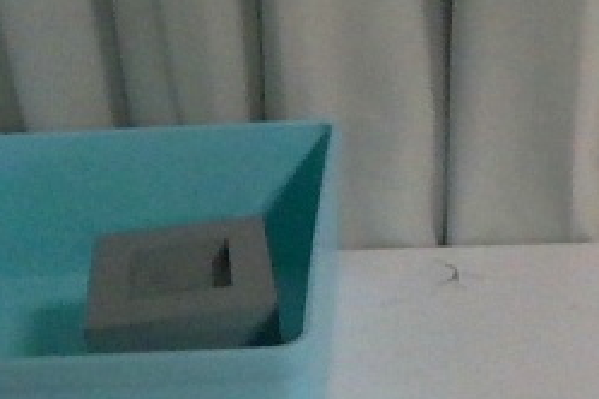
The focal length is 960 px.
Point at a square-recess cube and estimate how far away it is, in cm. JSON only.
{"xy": [191, 284], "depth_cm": 49.5}
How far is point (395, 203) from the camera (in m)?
0.64
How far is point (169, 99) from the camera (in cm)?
59.0
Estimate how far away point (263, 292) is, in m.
0.47
